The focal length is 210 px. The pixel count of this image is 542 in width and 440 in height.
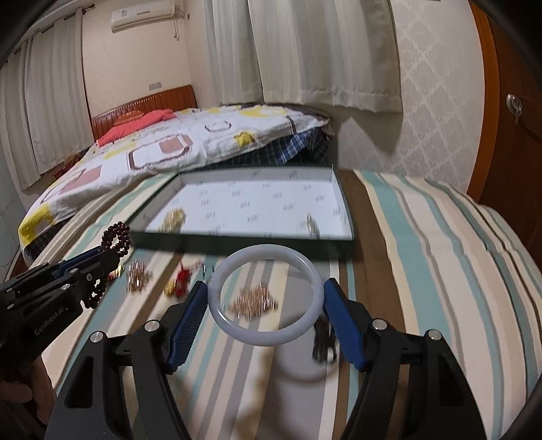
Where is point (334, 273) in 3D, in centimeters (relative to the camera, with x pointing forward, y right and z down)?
(21.7, 7.8, 4.6)

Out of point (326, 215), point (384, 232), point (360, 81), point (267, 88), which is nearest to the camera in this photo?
point (384, 232)

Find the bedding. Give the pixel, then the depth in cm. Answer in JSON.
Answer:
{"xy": [423, 271], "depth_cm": 19.6}

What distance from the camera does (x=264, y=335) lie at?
10.0 cm

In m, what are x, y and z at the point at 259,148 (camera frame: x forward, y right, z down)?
(0.832, -0.018, -0.354)

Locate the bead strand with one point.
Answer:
(119,239)

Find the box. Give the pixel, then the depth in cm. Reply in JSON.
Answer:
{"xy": [346, 206], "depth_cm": 26.8}

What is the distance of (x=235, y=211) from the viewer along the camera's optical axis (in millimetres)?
334

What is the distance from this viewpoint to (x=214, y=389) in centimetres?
13.2

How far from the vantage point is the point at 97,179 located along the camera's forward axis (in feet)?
1.791

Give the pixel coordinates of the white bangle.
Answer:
[266, 338]

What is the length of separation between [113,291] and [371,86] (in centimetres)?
92.7

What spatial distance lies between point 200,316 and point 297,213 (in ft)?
0.788

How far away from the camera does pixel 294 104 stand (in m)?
1.020

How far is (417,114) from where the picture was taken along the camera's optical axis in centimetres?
53.0

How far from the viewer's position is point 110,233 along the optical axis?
0.154m

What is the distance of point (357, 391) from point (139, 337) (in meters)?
0.161

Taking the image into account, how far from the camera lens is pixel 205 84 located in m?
1.904

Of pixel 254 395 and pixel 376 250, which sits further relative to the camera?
pixel 376 250

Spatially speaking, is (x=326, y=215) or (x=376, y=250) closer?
(x=376, y=250)

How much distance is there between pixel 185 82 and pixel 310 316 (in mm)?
3071
